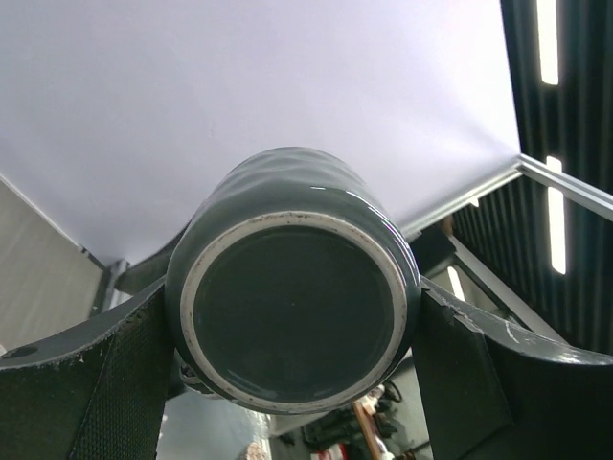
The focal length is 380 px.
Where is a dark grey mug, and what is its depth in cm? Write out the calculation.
Pixel: (292, 282)
Endpoints: (186, 362), (387, 217)
Apparent size = √((387 − 186)² + (362 − 217)²) = 248 px
Actual size ≈ 7.9 cm
Distance from the camera = focal length × actual size / apparent size = 380 × 7.9 / 248 = 12.1 cm
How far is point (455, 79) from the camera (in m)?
0.77
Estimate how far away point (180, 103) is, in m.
0.66
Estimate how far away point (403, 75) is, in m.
0.74
